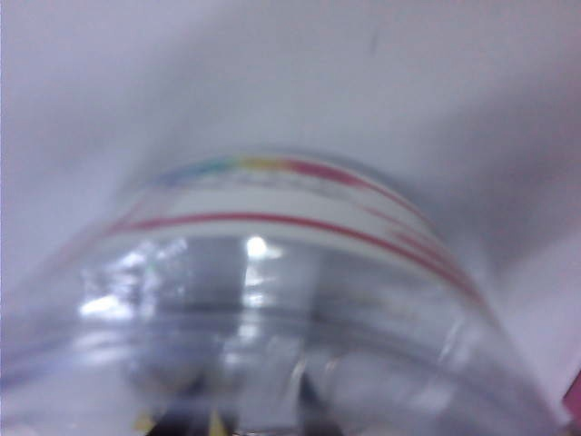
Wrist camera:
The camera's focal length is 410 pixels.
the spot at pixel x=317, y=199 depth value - 0.098 m
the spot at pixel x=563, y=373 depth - 0.120 m
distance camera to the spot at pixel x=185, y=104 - 0.091 m
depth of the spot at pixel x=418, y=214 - 0.100 m
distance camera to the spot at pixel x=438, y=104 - 0.090 m
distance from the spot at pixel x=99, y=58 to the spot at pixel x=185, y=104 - 0.020 m
